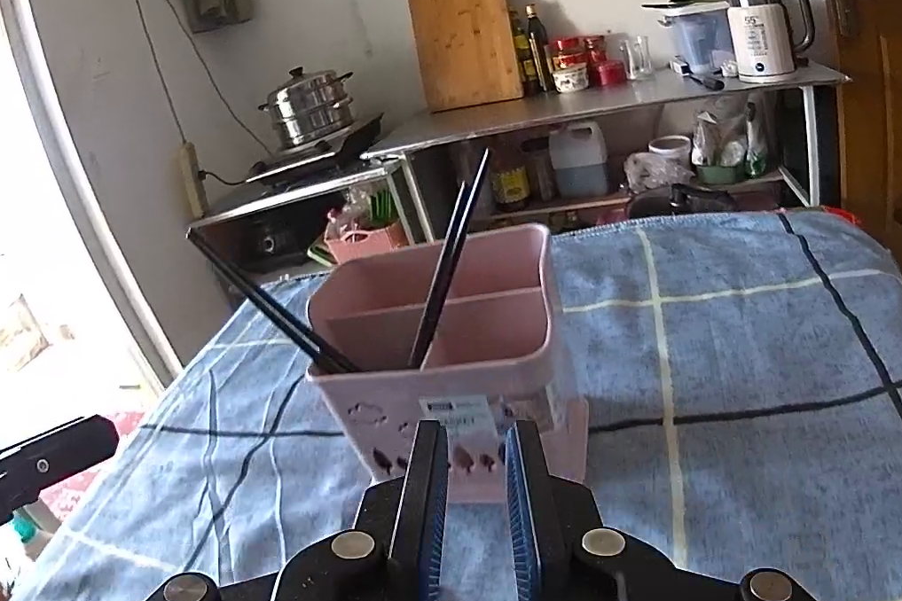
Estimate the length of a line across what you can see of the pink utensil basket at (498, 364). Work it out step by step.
Real span ≈ 17.1 cm
Opposite edges: (416, 246), (472, 502)
Apparent span = √((472 - 416)² + (502 - 246)²) = 262 px
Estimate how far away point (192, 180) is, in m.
1.50
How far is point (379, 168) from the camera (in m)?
1.32
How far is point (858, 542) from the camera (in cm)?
21.3
